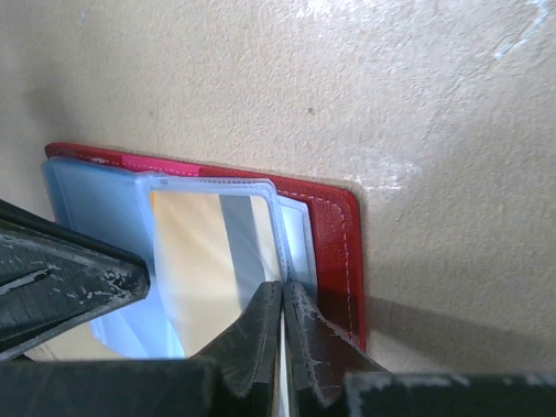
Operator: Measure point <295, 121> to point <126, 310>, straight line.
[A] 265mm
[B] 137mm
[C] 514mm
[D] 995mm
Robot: [B] 137mm
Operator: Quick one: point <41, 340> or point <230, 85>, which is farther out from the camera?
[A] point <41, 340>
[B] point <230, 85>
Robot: [A] point <41, 340>
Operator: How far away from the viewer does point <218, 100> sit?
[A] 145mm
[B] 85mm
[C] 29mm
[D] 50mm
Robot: [A] 145mm
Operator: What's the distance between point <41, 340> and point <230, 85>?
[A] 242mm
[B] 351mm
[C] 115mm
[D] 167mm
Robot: [C] 115mm
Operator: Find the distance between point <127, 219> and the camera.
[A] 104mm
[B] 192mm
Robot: [B] 192mm
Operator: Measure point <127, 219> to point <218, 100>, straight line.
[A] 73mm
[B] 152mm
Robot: [A] 73mm
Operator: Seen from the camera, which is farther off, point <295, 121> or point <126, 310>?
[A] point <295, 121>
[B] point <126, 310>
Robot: [B] point <126, 310>
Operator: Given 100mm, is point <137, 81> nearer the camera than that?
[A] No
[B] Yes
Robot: [A] No
